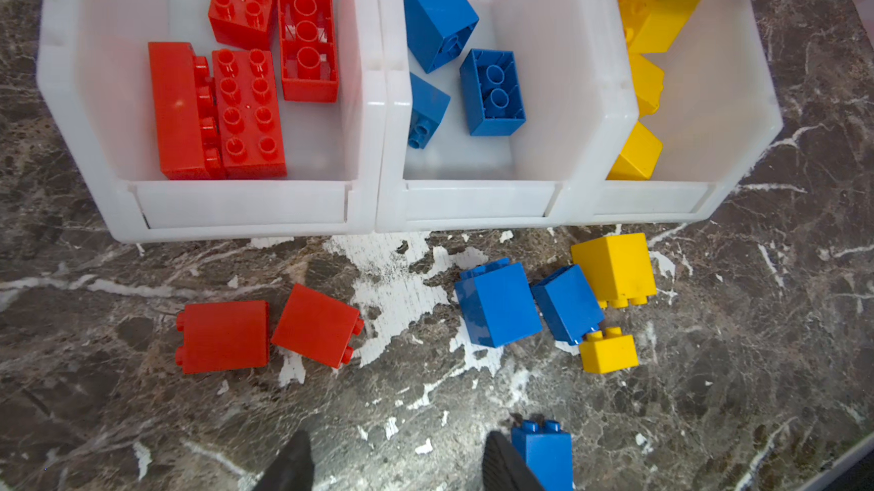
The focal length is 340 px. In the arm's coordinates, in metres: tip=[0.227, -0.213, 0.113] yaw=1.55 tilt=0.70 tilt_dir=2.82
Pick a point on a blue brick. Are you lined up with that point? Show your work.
Blue brick: pixel (545, 460)
Where the gripper would land, going straight down: (348, 390)
Offset right in the picture ~ 0.116 m
Offset up in the picture ~ -0.041 m
Picture right, in the arm's axes = (cos(yaw), sin(yaw)) = (cos(1.55), sin(1.55)) = (0.021, 1.000)
Picture up, in the arm's axes = (-sin(yaw), cos(yaw)) = (-1.000, 0.021)
Move = offset right * picture right + offset up * picture up = 0.116 * (0.021, 1.000) + (-0.041) * (-1.000, 0.021) = (0.043, 0.115) m
Goal = tip + move = (0.227, -0.213) + (0.043, 0.115) = (0.270, -0.098) m
Distance to move = sqrt(0.043**2 + 0.115**2) = 0.123 m
Lined up (within 0.02 m)? 0.123 >= 0.02, so no
